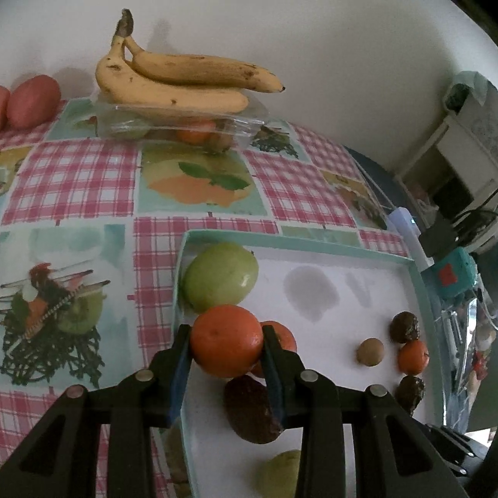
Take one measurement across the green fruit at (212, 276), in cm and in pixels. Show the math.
Physical size ≈ 4.8 cm
Edges: (182, 284), (258, 266)
Size in pixels = √((258 − 182)² + (284 − 266)²) = 78 px
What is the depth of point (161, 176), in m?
0.20
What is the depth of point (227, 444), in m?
0.12
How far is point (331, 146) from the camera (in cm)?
37.0
